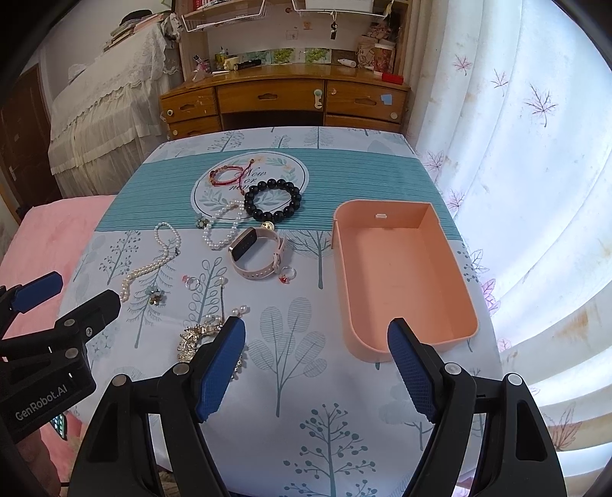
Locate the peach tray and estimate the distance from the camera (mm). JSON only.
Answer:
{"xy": [402, 268], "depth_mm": 271}

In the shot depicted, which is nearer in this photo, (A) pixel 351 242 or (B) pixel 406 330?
(B) pixel 406 330

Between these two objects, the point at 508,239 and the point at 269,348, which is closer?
the point at 269,348

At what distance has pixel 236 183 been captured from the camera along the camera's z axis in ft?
1.203

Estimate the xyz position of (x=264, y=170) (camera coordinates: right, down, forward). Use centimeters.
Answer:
(-9.2, -16.4, 38.7)

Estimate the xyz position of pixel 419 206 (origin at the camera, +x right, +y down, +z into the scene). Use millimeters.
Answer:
(134, -73, 276)

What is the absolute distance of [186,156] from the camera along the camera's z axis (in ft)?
1.439

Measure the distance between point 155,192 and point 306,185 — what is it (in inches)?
11.79

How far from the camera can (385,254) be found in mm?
282

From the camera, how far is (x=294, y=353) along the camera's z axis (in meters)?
0.214

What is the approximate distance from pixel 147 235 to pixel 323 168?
32.2cm

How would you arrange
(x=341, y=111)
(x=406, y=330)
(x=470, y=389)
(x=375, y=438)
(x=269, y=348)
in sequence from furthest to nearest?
(x=341, y=111) > (x=269, y=348) > (x=375, y=438) > (x=406, y=330) > (x=470, y=389)

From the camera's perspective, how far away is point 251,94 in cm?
80.5

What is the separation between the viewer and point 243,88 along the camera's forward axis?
78.1cm

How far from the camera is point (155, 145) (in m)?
0.954

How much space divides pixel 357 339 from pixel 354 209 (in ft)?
0.528

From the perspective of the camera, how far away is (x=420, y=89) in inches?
24.31

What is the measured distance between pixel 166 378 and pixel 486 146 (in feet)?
2.056
